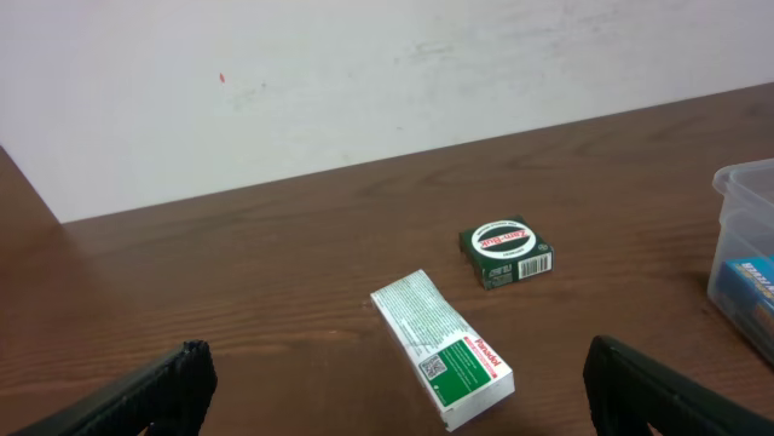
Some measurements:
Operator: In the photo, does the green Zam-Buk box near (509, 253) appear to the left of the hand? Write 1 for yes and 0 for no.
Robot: 0
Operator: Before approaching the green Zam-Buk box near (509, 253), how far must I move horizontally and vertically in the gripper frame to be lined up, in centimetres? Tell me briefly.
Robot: You'd move 10.3 cm to the right and 10.2 cm down.
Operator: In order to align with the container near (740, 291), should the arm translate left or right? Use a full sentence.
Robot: With respect to the fingers, the container near (740, 291) is located on the right.
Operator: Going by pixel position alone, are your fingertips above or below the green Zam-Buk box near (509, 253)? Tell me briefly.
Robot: The fingertips appear below the green Zam-Buk box near (509, 253) in the frame.
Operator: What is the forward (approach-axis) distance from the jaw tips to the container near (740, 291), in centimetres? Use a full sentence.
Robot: The container near (740, 291) lies ahead of the gripper tips, along the gripper axis, by 13.4 cm.
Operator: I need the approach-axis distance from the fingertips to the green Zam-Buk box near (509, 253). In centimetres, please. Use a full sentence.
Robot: To be level with the green Zam-Buk box near (509, 253), the gripper must still advance 21.8 cm.
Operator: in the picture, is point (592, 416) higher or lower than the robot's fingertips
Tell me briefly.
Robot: Point (592, 416) is lower in the picture.
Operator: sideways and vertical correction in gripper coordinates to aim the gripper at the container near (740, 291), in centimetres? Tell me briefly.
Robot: Shift 22.6 cm to the right and 8.0 cm down.
